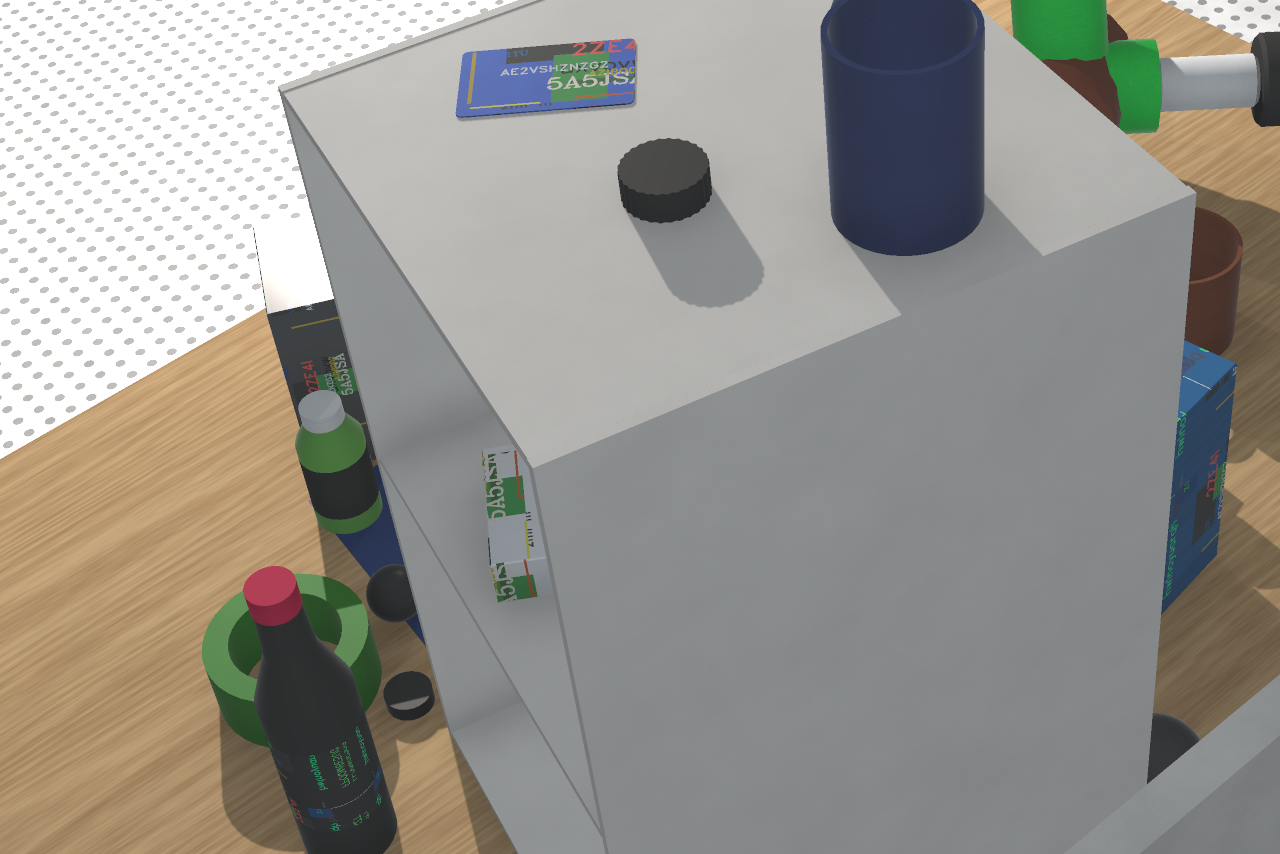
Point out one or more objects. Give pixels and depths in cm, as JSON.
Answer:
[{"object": "card", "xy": [546, 78], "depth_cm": 108.1}, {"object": "mug", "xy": [905, 122], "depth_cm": 91.0}]

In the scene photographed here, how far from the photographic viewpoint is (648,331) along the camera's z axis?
941 mm

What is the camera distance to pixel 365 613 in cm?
147.4

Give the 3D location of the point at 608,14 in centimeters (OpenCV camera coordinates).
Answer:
(-1.6, -20.7, 111.7)

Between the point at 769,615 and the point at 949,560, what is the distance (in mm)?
97

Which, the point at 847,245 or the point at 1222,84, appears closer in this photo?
the point at 847,245

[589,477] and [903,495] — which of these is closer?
[589,477]

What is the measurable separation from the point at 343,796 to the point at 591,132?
488 millimetres

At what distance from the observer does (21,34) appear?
3279 millimetres

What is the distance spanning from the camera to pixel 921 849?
3.920 feet

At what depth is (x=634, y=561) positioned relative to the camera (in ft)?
3.117

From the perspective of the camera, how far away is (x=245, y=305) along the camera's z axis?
2.772m

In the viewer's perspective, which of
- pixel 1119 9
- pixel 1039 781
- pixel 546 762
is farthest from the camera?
pixel 1119 9

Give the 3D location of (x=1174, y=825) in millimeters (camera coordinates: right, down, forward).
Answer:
(208, 155, 869)

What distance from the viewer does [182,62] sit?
10.433ft

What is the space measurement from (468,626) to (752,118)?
471mm

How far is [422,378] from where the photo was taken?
4.107 ft

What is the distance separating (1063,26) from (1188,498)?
44.1cm
